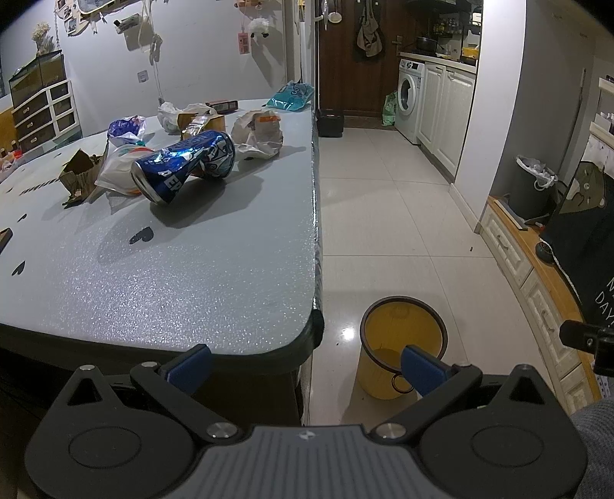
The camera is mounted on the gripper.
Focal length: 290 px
depth at the point at <373, 121> (cm): 288.4
estimated depth of the point at <295, 159> (cm): 33.3
the point at <69, 287> z-depth (cm): 19.5
line length the point at <108, 248> to the point at <373, 121> (cm): 335.0
the point at <432, 72> observed depth (cm): 168.8
viewer distance to the point at <119, 83> (cm): 91.9
the point at <453, 161> observed depth (cm): 172.6
estimated depth of the point at <108, 248> (cm): 23.0
